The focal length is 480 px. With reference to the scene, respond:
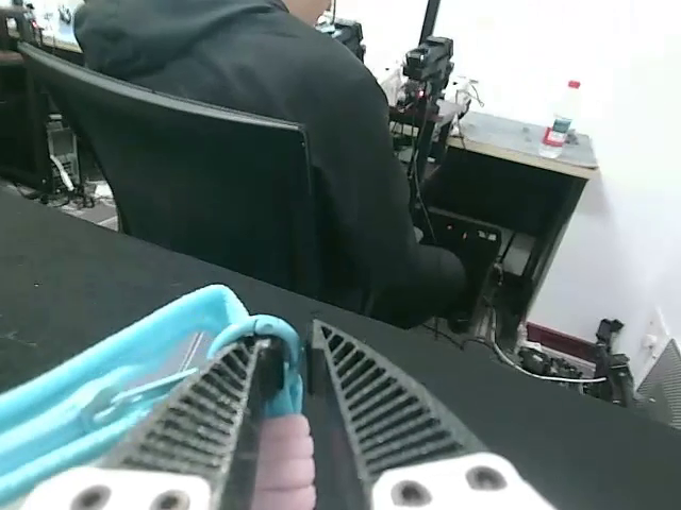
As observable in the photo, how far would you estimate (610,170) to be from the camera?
1.503 meters

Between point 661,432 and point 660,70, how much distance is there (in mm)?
1366

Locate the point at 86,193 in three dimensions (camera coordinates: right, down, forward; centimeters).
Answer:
(-103.1, -23.6, 201.7)

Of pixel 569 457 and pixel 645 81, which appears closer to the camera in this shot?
pixel 569 457

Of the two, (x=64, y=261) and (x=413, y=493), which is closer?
(x=413, y=493)

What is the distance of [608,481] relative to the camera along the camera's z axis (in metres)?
0.333

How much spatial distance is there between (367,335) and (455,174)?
120.5cm

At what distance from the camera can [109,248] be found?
0.496 meters

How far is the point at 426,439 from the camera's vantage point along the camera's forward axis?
8.7cm

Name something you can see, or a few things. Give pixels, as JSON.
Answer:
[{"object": "dark chair", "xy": [190, 182]}]

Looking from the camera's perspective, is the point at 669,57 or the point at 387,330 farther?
the point at 669,57

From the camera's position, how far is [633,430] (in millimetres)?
375

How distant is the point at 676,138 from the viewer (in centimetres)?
138.1

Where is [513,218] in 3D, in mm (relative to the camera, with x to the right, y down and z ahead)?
(577, -104, 1559)

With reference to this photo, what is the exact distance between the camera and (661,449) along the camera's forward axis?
1.189 ft

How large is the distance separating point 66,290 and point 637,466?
48.1 centimetres

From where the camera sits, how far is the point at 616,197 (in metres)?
1.508

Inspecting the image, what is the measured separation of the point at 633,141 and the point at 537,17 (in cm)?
47.6
